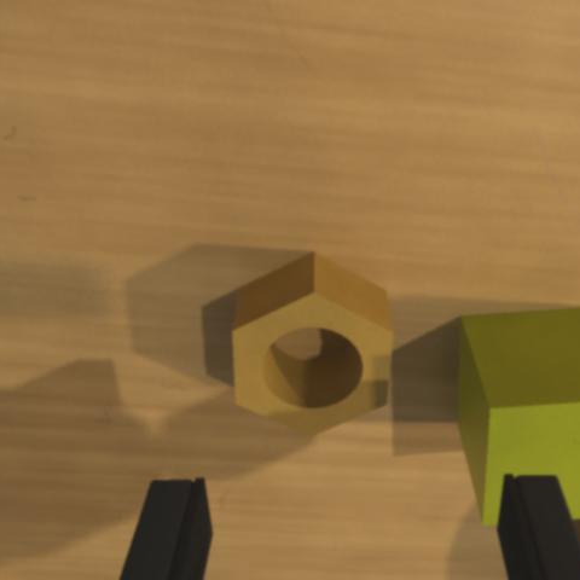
The horizontal and vertical correction to target the surface at (139, 175) is 0.051 metres to the left and 0.042 metres up.
Lining my fingers up with the block takes a sideways move of 0.046 metres to the right.
Along its own axes, the gripper should go toward the surface at (24, 238) by 0.081 metres to the left and 0.026 metres up.
Seen from the wrist camera, the nut at (312, 382) is offset from the fingertips by 0.011 metres to the left.
The approach depth from the fingertips to the block is about 0.029 metres.
The estimated depth of the nut at (312, 382) from the camera is 0.192 metres.
Laterally, the surface at (425, 410) lies away from the gripper tips by 0.022 metres to the right.
